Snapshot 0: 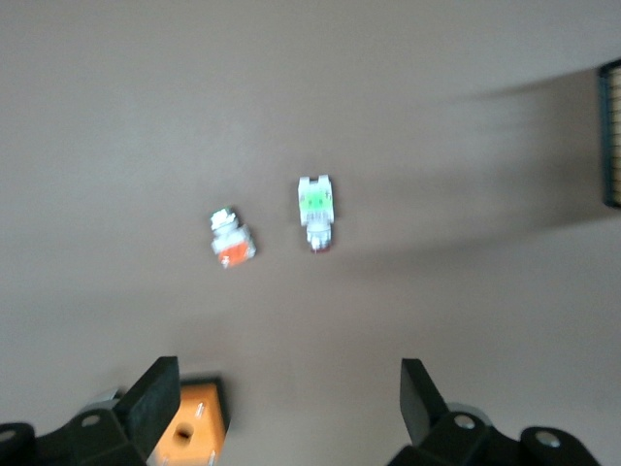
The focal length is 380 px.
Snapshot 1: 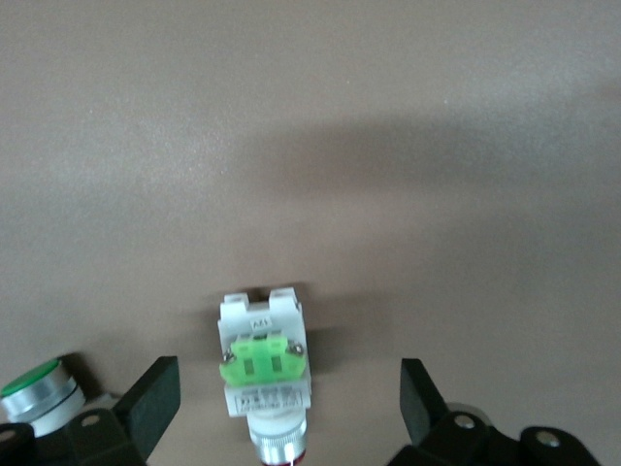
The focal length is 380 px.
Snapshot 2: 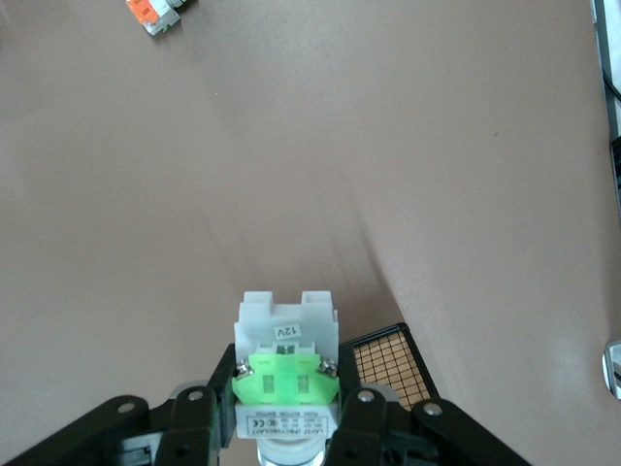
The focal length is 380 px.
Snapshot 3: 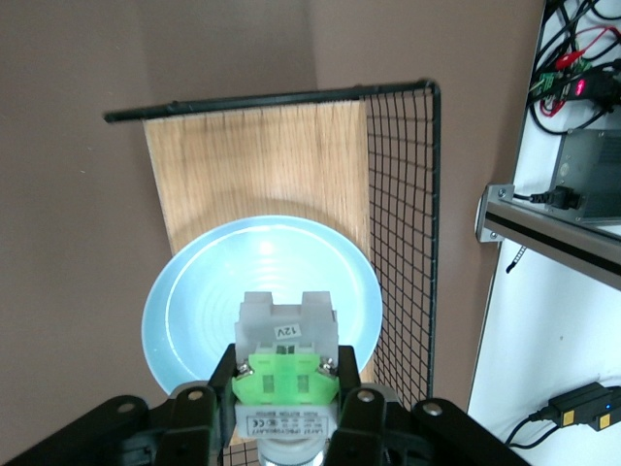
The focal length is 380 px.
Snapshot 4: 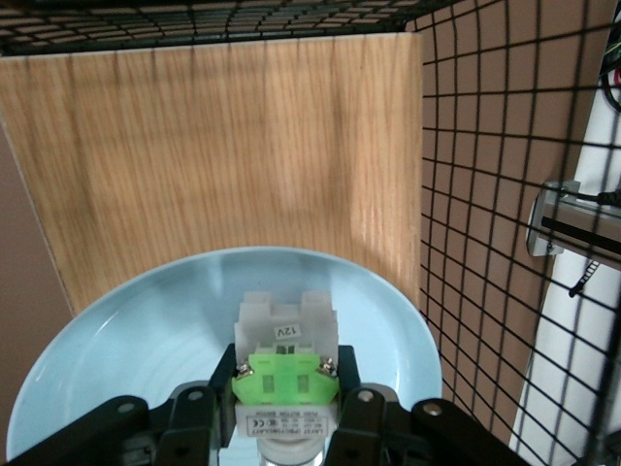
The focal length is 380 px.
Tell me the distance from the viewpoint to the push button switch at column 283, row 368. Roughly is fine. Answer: 13 centimetres
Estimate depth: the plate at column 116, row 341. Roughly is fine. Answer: 15 centimetres
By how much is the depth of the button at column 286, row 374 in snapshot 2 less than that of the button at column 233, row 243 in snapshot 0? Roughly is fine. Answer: 30 centimetres
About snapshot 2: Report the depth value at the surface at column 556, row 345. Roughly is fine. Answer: 48 centimetres
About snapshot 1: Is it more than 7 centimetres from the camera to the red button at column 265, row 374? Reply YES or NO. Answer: YES
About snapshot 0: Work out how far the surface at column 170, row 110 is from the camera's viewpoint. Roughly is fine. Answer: 43 centimetres
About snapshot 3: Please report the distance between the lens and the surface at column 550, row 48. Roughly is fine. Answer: 47 centimetres
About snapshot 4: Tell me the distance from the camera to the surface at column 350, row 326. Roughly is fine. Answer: 17 centimetres
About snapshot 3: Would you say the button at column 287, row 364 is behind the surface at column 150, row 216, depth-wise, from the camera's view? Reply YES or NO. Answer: NO
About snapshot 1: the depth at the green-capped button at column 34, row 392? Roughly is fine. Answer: 16 centimetres
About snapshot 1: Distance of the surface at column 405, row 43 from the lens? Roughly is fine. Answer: 16 centimetres
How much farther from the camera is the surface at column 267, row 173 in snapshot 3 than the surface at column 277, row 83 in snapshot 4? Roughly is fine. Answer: 13 centimetres
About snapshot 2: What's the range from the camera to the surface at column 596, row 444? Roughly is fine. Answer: 51 centimetres
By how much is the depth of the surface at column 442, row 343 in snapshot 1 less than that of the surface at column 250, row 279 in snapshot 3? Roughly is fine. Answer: 10 centimetres
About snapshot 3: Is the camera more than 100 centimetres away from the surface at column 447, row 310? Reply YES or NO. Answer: NO
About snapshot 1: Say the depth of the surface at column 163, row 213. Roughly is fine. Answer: 17 centimetres
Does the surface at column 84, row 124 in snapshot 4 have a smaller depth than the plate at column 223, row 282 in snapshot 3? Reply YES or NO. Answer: YES
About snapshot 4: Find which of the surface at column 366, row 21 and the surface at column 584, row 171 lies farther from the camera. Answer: the surface at column 584, row 171
